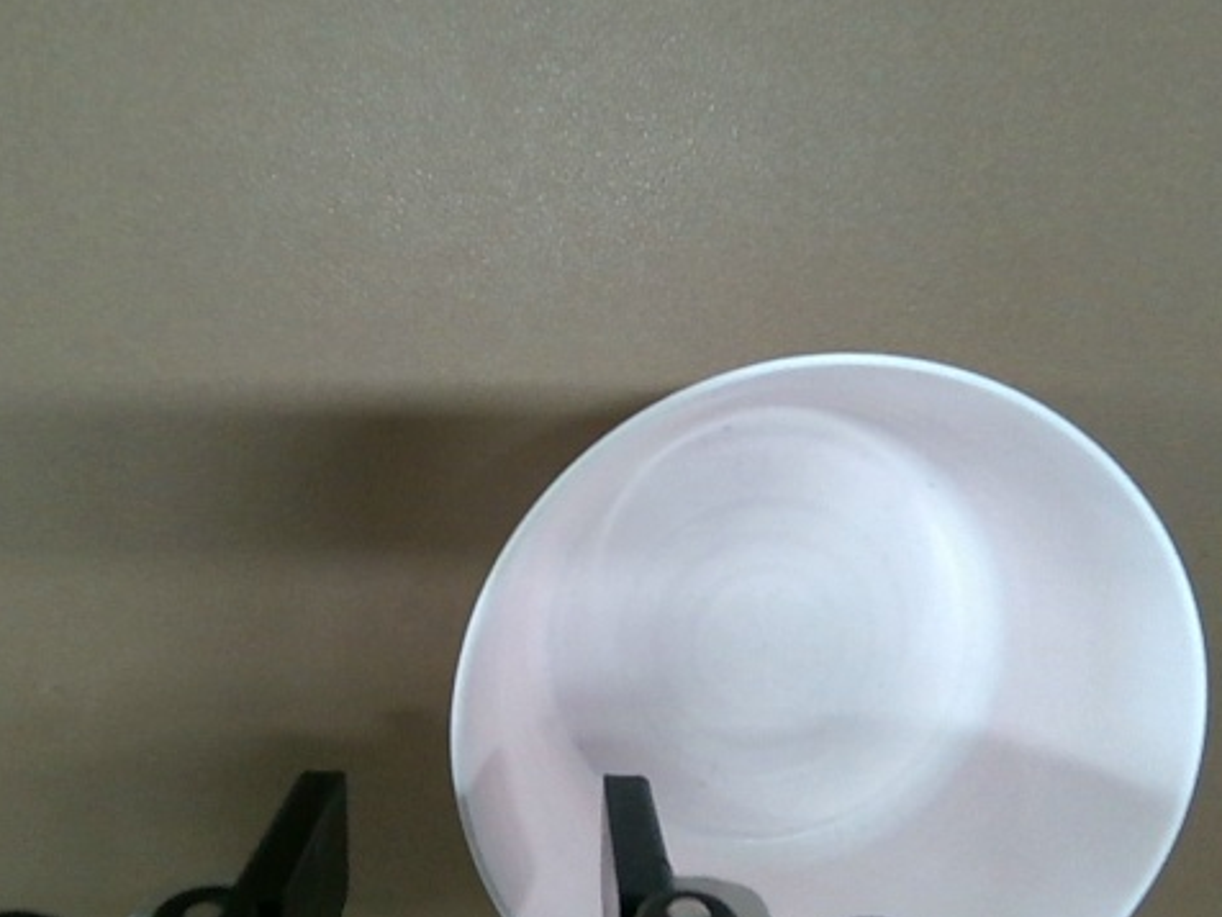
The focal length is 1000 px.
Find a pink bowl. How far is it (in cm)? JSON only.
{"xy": [835, 646], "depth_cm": 19.6}
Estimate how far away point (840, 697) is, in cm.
19.8
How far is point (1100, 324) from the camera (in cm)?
19.1
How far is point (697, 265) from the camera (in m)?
0.186
